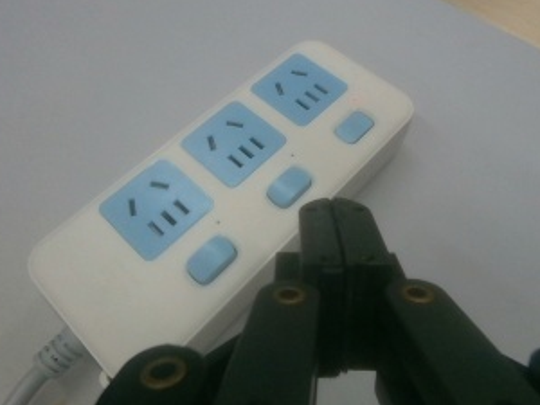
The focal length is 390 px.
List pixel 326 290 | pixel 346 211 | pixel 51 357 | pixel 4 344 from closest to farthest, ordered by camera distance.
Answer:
pixel 326 290
pixel 346 211
pixel 51 357
pixel 4 344

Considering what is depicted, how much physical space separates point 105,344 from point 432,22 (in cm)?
25.4

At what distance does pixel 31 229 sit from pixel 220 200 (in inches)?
3.87

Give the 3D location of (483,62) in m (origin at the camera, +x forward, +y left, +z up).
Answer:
(0.227, -0.129, 0.085)

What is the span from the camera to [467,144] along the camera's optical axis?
0.201 meters

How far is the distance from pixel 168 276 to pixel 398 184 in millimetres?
117

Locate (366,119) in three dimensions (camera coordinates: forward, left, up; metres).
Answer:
(0.175, -0.044, 0.037)

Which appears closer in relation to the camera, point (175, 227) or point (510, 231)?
point (175, 227)

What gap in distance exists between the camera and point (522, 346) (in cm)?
15.4

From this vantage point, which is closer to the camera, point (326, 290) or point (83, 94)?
point (326, 290)

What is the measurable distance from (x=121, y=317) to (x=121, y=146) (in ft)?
0.336

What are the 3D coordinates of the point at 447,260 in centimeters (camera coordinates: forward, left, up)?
(17.3, -8.1, -2.6)

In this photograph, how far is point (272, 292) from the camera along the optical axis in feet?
0.246

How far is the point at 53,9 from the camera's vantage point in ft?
0.862

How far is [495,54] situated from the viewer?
0.230m

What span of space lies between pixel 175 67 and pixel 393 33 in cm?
13.6

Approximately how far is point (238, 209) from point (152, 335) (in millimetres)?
55

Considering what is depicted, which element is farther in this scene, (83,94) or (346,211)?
(83,94)

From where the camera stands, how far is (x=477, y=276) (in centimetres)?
16.9

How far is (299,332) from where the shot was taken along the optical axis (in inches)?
2.50

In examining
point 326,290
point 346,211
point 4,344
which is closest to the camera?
point 326,290

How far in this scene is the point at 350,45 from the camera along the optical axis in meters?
0.238

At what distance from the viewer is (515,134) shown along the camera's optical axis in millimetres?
203
